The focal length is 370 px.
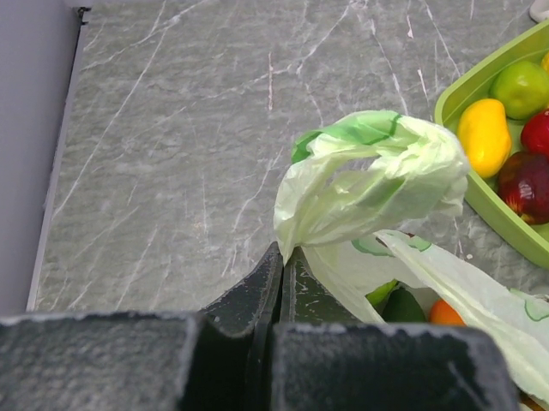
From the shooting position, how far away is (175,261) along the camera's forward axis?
0.450 metres

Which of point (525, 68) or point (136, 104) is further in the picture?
point (136, 104)

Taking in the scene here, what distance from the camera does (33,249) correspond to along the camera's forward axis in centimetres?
49.3

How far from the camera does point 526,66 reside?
45.2 centimetres

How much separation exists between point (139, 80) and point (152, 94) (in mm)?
33

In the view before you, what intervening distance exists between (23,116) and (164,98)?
0.575 feet

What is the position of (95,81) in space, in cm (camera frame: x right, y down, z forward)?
(-25.7, -17.9, 55.4)

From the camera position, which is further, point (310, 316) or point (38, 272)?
point (38, 272)

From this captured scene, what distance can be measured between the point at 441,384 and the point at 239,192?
45.4 centimetres

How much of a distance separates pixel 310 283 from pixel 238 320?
0.098 ft

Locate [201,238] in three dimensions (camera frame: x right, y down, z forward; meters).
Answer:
(-0.088, 0.040, 0.459)

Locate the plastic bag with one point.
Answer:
[490,300]

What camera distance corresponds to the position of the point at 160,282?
17.39 inches

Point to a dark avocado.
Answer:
(405, 306)

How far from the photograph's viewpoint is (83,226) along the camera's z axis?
47.3 cm

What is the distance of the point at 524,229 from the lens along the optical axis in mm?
361

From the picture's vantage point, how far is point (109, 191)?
1.603 feet

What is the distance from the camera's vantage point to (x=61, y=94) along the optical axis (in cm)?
58.2
